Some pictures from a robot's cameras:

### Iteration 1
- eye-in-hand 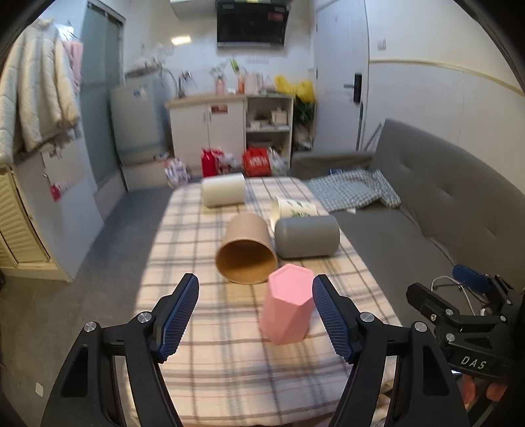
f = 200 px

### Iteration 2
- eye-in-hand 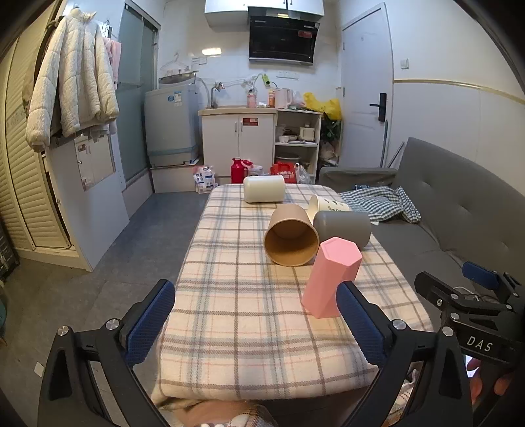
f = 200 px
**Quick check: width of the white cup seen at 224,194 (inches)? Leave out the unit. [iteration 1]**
3.0

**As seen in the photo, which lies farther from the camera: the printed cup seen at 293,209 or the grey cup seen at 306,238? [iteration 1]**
printed cup

